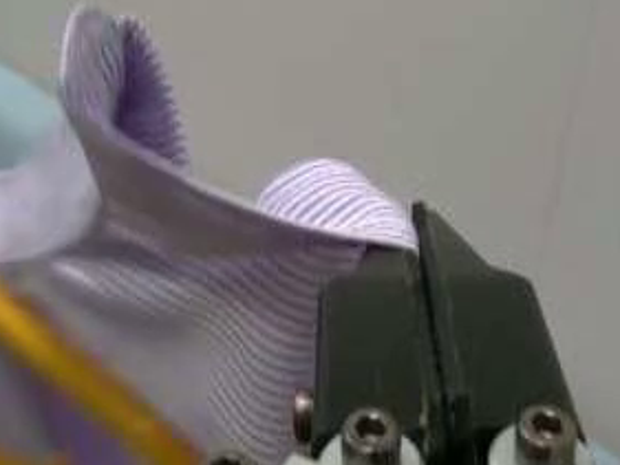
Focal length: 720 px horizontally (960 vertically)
- Does pixel (585, 184) lie beyond 90 cm of the camera? (yes/no)
- No
- Give me the depth of pixel (528, 67). Round it.
- Close to 70 cm.
- What depth does the camera see pixel (605, 179) at? Round it.
- About 67 cm from the camera.
